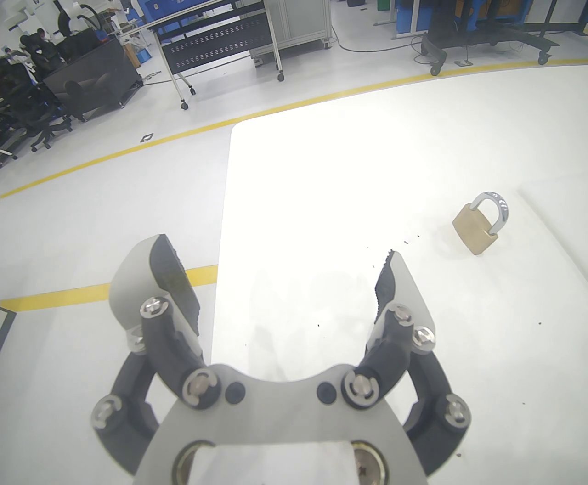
distance camera the lock at pixel (477, 226)
[feet]

0.7 feet

What is the distance between the camera and point (166, 12), in feet?

5.4 feet

From the camera's point of view, is point (408, 17) or point (89, 254) farther away?

point (408, 17)

Depth to point (120, 172), please. [feet]

6.0 feet

how far between the lock at pixel (477, 226) and point (89, 254)
[feet]

6.1 feet

In terms of distance from the camera, does point (220, 98) exceed point (67, 230)? True or false?

true

